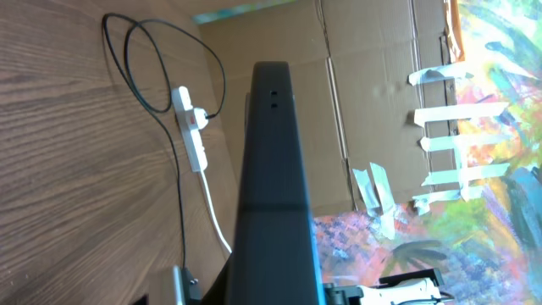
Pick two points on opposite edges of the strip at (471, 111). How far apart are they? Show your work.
True size: about 33.2 cm
Edge pixels: (414, 118), (505, 107)
Apparent size = sqrt((505 - 414)^2 + (118 - 107)^2) = 92 px
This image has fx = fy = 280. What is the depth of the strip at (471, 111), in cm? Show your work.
Distance = focal length * true size / apparent size = 280 * 33.2 / 92 = 101.0 cm
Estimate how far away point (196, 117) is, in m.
0.629
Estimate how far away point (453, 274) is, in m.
1.139
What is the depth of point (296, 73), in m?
1.000
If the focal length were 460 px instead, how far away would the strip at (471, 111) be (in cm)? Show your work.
Distance = focal length * true size / apparent size = 460 * 33.2 / 92 = 166.0 cm
